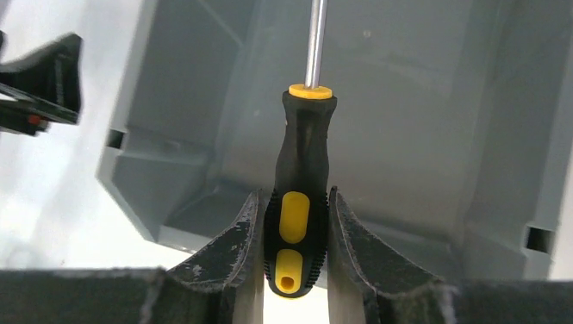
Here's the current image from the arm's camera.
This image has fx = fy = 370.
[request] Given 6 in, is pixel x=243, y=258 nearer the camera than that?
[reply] Yes
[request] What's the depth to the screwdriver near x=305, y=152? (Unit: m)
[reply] Around 0.127 m
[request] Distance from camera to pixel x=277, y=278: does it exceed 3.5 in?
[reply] Yes
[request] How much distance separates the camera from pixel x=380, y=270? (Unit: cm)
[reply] Around 7.6 cm
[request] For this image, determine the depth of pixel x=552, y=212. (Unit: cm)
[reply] Around 19.5 cm
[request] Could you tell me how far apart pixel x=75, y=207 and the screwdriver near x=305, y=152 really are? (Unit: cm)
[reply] Around 42.7 cm
